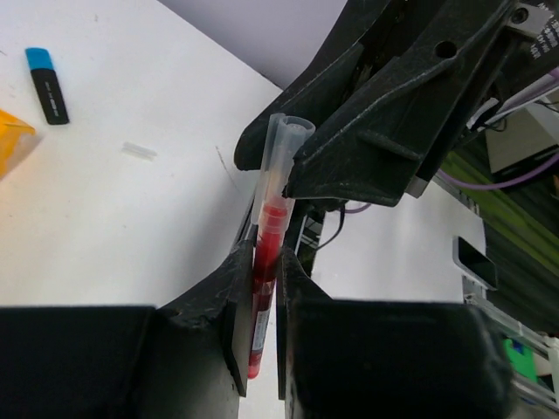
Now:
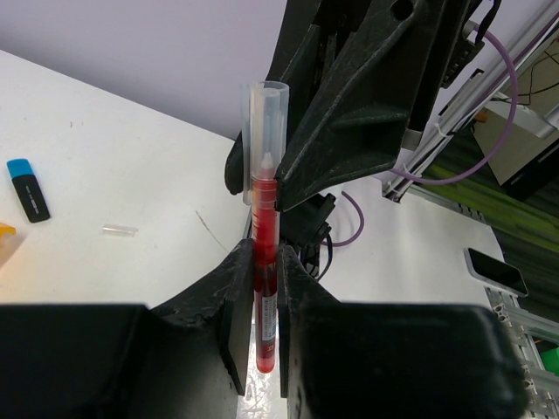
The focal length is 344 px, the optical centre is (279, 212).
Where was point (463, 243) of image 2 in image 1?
[455, 230]
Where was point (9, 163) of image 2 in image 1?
[28, 51]
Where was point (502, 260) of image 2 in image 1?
[484, 254]
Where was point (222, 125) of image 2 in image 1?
[257, 59]
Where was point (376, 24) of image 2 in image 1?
moved
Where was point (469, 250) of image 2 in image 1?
[459, 238]
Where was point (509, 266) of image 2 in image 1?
[488, 260]
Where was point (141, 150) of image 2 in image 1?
[168, 66]
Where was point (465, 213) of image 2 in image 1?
[463, 201]
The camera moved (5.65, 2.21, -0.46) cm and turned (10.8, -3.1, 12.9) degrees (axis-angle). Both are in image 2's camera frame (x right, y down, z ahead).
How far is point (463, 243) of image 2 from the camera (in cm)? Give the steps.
Same point in image 1: (455, 230)
Lens distortion: small
Without the rotation = (455, 230) rotated by (-10.8, 3.1, -12.9) degrees = (489, 253)
Disparity in x = 489 - 463 = 26 px
Pixels from centre = 489 - 279 = 210 px
Depth = (focal length · move right - pixels from centre · move ahead) / disparity = (344 · 5.65 - 210 · (-0.46)) / 26 = (1943.6 - (-96.6)) / 26 = 2040.2 / 26 = 78.5 cm
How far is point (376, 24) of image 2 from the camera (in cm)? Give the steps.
Same point in image 1: it moved, so can't triangulate
Estimated depth ≈ 11.8 cm
